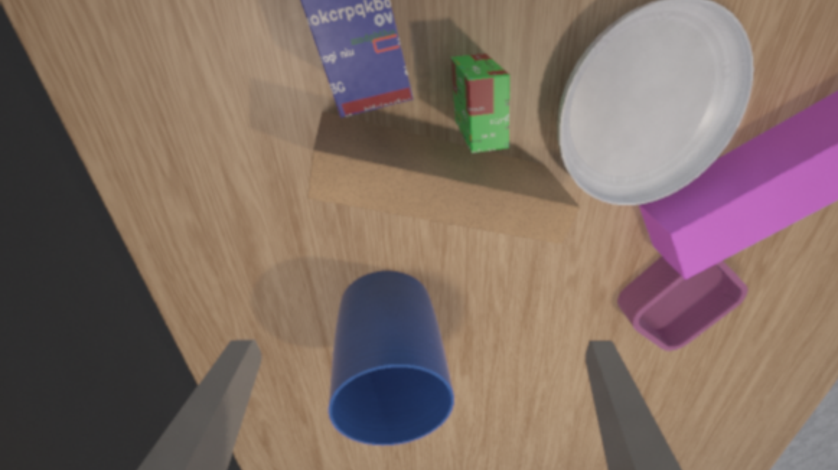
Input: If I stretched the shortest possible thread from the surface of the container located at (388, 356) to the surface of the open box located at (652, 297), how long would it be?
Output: 7.2 inches.
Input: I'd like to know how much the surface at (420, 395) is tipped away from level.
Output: 89 degrees.
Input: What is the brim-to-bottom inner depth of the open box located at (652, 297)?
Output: 1.1 inches.
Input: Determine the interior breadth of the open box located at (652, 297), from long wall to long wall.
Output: 2.9 inches.
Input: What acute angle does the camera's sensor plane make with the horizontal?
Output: 31 degrees.
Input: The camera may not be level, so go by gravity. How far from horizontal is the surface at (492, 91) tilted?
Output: 0 degrees.
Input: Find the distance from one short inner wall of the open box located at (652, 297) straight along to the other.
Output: 3.4 inches.
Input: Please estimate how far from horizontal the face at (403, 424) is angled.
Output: 90 degrees.
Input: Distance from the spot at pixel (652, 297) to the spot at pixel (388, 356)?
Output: 9.9 inches.
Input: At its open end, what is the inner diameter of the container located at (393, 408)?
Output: 3.2 inches.
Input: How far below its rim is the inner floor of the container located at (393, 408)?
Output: 4.3 inches.
